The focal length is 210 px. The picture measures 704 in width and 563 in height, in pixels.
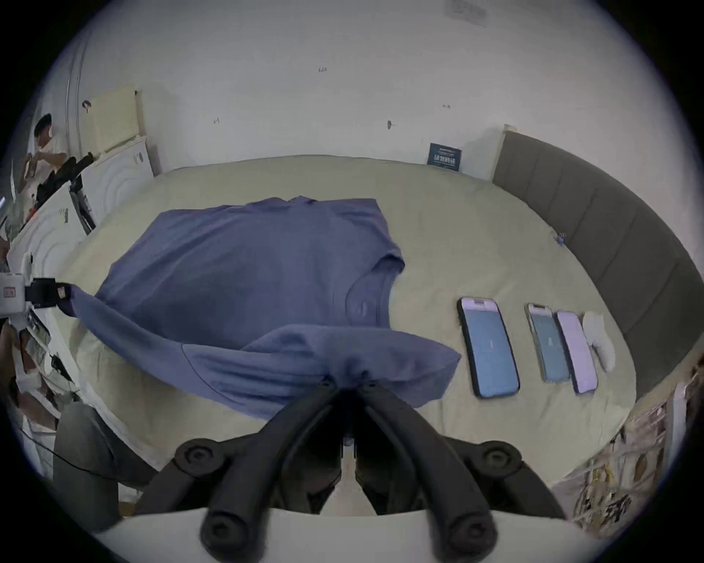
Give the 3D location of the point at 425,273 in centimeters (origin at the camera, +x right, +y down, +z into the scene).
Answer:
(11.8, -1.3, 32.0)

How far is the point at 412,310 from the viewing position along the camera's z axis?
0.27 metres

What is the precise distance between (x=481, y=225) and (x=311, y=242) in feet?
1.35

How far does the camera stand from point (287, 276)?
0.982 feet

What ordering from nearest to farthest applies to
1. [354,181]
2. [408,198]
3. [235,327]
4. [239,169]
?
[235,327], [408,198], [354,181], [239,169]

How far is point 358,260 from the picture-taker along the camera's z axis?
323mm

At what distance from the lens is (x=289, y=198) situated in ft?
1.60

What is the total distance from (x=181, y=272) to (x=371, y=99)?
3.406ft

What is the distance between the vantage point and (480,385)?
0.642 feet

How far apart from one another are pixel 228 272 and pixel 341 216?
0.24 metres

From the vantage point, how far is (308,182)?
0.58 m

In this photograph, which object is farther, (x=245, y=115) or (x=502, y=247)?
(x=245, y=115)

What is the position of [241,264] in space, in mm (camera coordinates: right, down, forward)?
(-179, -28, 309)

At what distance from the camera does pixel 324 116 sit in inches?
31.91

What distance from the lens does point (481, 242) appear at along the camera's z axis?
0.39 meters

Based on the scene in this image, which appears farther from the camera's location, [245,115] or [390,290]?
[245,115]

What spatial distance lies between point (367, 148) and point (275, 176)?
21.44 inches

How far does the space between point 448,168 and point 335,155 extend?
23.64 inches

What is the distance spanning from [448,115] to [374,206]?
83.3cm

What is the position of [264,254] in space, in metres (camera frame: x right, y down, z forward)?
(-0.145, -0.045, 0.326)

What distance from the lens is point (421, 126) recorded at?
80.5cm

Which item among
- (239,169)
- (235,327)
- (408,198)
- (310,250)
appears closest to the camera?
(235,327)

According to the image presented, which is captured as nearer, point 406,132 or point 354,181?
point 354,181
